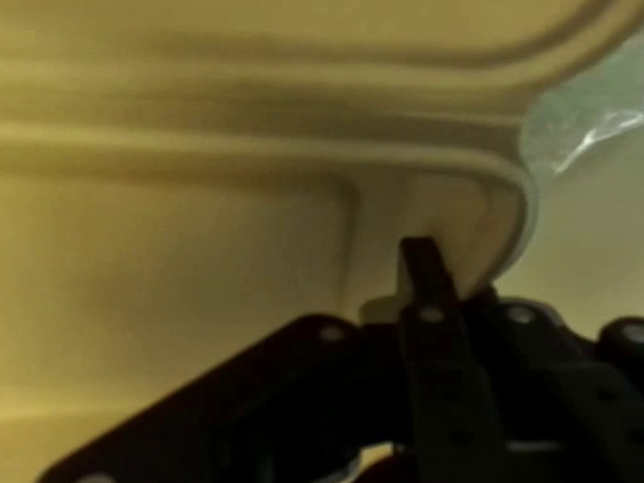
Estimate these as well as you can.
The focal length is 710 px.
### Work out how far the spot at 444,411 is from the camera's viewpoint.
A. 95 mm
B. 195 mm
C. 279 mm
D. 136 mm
A. 95 mm

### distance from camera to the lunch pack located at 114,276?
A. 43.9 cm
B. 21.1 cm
B. 21.1 cm

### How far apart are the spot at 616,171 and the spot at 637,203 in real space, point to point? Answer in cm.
2.3 cm.

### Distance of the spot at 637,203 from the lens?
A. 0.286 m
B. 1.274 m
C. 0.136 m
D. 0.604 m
A. 0.286 m

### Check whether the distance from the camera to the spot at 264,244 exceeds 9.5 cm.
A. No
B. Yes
B. Yes

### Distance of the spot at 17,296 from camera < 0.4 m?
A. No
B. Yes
B. Yes

